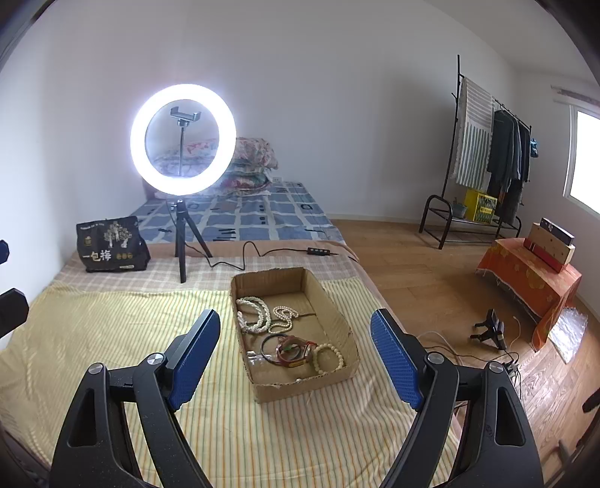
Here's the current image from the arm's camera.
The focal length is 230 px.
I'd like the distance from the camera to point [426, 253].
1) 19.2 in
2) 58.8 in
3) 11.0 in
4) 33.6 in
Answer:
2
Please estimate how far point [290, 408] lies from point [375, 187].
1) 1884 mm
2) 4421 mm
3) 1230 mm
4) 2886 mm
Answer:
1
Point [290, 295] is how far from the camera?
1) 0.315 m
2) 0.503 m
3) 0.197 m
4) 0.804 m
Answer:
2
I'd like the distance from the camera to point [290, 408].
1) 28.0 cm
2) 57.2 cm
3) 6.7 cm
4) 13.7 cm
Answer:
1
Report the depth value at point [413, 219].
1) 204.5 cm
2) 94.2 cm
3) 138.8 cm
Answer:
1
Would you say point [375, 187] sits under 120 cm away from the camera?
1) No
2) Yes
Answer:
1
